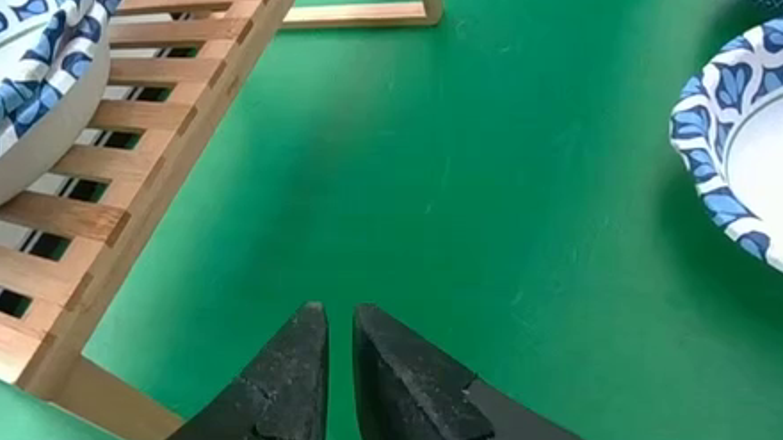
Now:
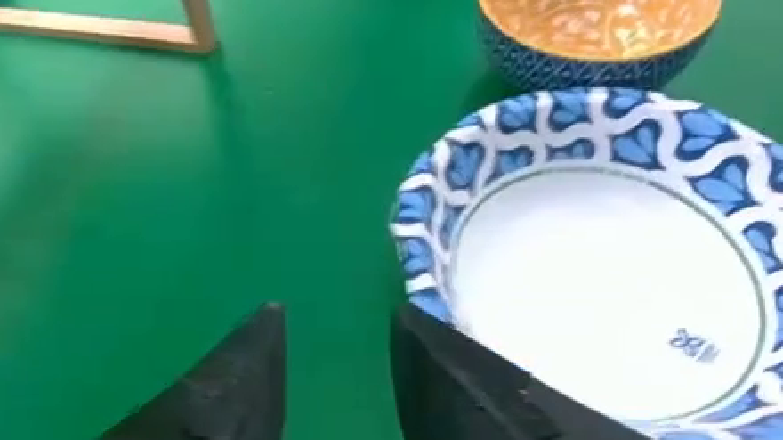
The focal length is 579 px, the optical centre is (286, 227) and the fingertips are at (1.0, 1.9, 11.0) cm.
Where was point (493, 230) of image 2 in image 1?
[762, 142]
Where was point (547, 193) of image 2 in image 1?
out of view
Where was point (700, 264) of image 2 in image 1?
out of view
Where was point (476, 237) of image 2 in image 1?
[746, 149]
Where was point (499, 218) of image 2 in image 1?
[767, 131]
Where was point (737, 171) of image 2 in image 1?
out of view
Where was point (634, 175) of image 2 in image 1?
out of view
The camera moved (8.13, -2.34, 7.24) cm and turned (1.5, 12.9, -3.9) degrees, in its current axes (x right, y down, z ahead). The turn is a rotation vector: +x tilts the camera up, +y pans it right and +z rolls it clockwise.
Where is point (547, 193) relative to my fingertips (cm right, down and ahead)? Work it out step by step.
Same point in image 1: out of view, so can't triangulate
Estimated depth ≈ 29.1 cm
Right of the camera = (x − centre x) × depth ÷ focal length = (547 − 286) × 29.1 ÷ 579 = 13.1 cm
Down from the camera = (y − centre y) × depth ÷ focal length = (193 − 227) × 29.1 ÷ 579 = -1.7 cm
From the fingertips = (right, down, depth) − fingertips = (13.1, -1.7, 29.1) − (1.0, 1.9, 11.0) = (12.1, -3.6, 18.1) cm
Is that point where the fingertips would close? no
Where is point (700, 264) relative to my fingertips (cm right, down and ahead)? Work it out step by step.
Same point in image 1: out of view, so can't triangulate
Estimated depth ≈ 25.9 cm
Right of the camera ≈ 18.8 cm
Down from the camera ≈ 1.7 cm
From the fingertips = (right, down, depth) − fingertips = (18.8, 1.7, 25.9) − (1.0, 1.9, 11.0) = (17.8, -0.2, 14.9) cm
Is that point where the fingertips would close? no
